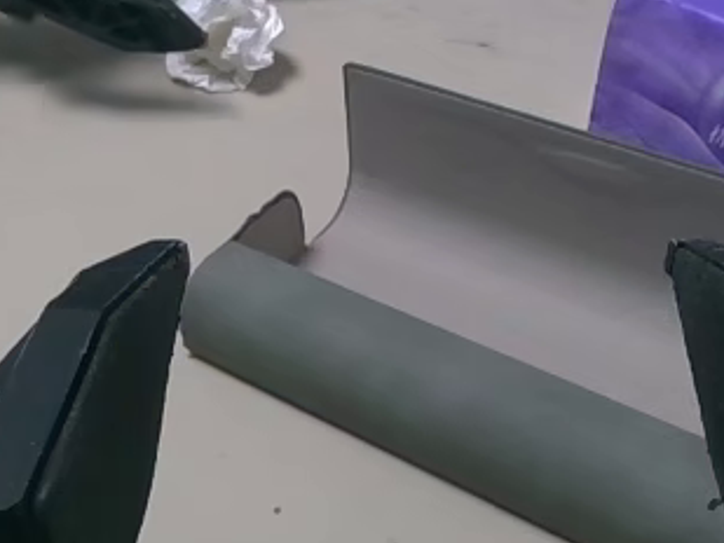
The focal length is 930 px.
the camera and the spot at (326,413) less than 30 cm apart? Yes
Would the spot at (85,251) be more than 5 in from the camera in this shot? Yes
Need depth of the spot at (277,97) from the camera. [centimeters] 36.4 cm or so.
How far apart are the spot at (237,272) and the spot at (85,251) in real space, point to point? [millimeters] Best guess: 70 mm.
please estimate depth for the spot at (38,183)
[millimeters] Somewhere near 308 mm.
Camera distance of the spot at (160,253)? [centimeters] Estimated at 11.5 cm.
